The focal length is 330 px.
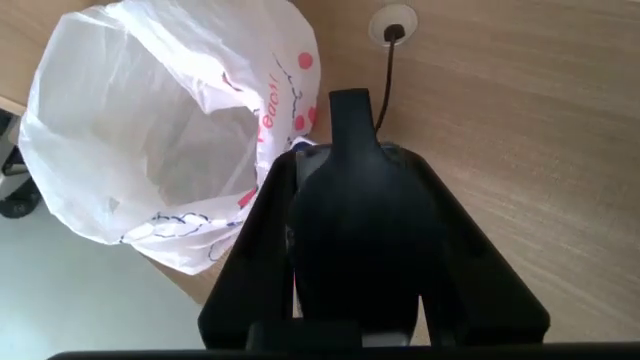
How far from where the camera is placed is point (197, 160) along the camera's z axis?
1.381 feet

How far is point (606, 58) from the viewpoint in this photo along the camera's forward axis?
0.990 ft

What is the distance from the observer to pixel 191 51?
0.299m

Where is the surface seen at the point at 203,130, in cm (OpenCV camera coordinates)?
(-15.2, -6.6, 43.2)

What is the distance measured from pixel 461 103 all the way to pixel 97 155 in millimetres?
412

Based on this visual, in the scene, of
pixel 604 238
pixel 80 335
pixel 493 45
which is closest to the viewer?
pixel 604 238

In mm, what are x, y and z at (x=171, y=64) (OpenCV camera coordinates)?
(-144, -114, 319)

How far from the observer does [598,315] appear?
0.244 m

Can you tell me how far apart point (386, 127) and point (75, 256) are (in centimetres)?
147.1

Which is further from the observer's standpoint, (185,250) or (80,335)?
(80,335)

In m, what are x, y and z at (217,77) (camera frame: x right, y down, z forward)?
(-0.096, -0.098, 0.311)

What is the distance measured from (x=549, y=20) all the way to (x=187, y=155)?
442 millimetres

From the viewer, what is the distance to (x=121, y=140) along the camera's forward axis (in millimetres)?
413

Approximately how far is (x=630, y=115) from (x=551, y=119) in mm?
58

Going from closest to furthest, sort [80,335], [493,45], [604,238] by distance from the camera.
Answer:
1. [604,238]
2. [493,45]
3. [80,335]

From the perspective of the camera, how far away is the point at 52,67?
34.8 cm

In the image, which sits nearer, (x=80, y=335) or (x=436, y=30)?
(x=436, y=30)

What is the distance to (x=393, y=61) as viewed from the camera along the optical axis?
1.240ft

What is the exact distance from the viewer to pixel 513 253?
275 mm

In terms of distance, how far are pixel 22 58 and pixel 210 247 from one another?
1.779ft

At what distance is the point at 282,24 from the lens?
339 mm

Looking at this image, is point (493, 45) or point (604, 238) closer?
point (604, 238)

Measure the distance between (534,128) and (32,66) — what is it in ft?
2.583
